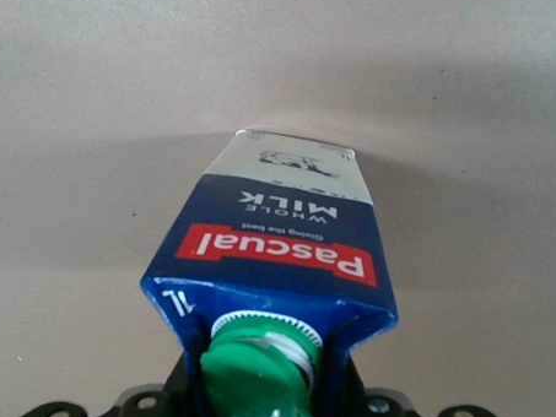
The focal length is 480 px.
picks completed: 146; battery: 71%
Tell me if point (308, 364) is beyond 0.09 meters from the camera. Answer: Yep.
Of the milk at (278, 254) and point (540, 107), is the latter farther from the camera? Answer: Yep.
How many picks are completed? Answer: 146 picks
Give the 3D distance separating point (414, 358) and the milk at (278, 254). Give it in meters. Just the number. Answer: 0.255
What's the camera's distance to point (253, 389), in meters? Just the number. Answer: 0.118
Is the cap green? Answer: Yes, it's green.
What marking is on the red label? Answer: The red label has the word "Pascual" in white letters.
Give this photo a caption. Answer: Upside-down view of a Pascual whole milk carton
